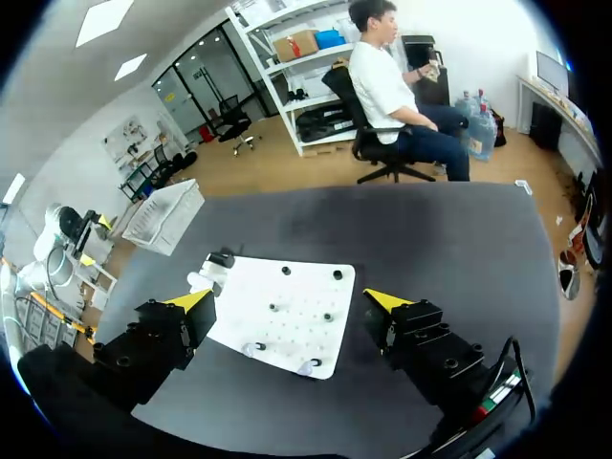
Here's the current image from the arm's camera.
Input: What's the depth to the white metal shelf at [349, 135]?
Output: In camera coordinates, the white metal shelf at [349, 135] has a depth of 178.0 cm.
